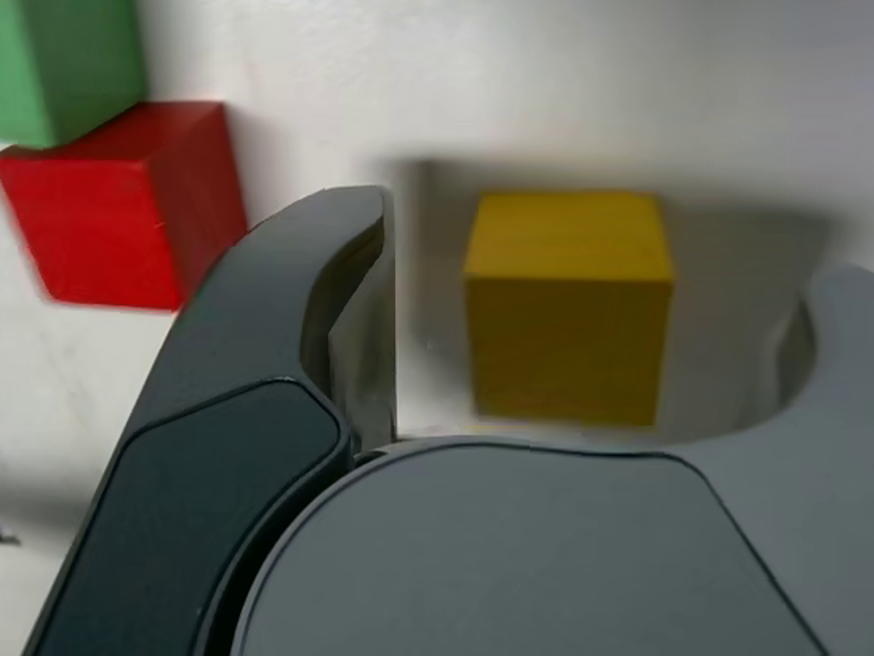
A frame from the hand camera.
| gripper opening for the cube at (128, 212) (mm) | 54 |
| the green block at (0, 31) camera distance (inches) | 4.8 |
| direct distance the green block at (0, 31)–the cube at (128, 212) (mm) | 43 |
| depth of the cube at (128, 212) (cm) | 14.1 |
